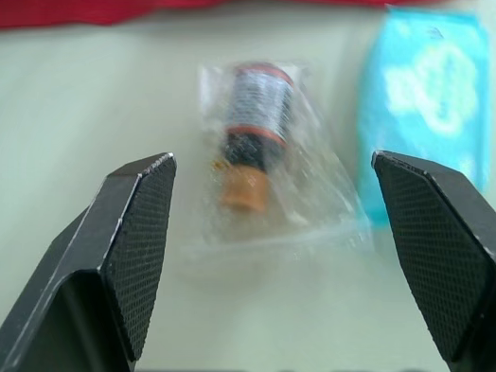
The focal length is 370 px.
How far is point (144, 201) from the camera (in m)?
0.073
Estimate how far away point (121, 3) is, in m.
0.232
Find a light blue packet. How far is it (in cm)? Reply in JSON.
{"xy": [427, 97], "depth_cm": 15.8}
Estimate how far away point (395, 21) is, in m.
0.181
